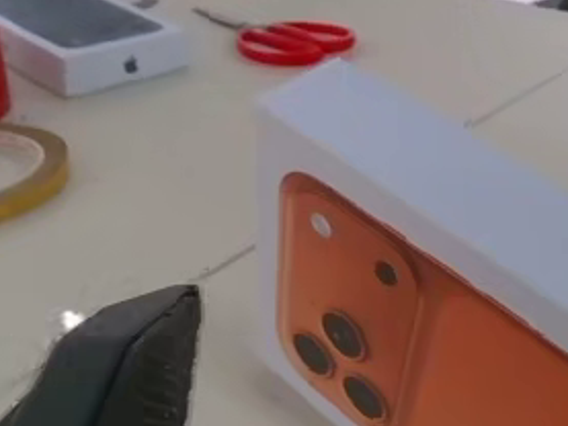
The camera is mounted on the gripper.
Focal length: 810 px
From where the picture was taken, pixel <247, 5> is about 28 in away.
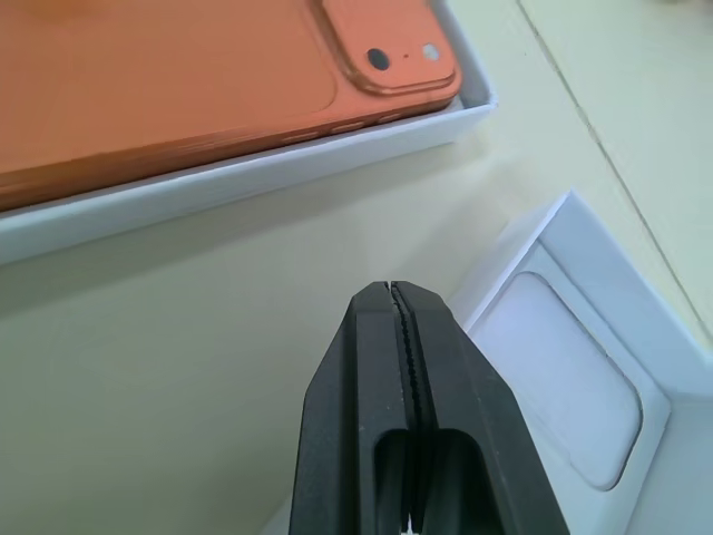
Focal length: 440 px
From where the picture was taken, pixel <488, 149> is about 7 in away.
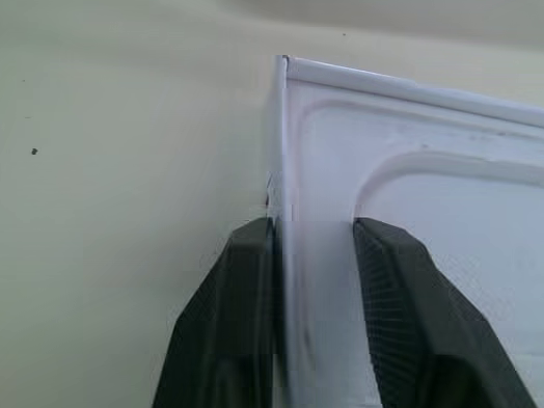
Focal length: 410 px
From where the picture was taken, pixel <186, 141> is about 4 in away.
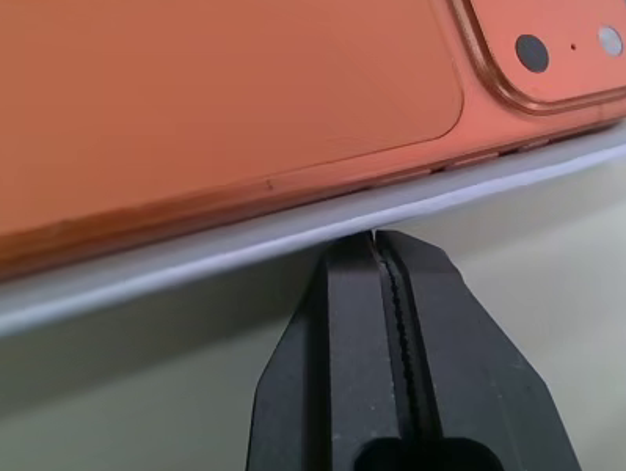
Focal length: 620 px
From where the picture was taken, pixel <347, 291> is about 3 in away.
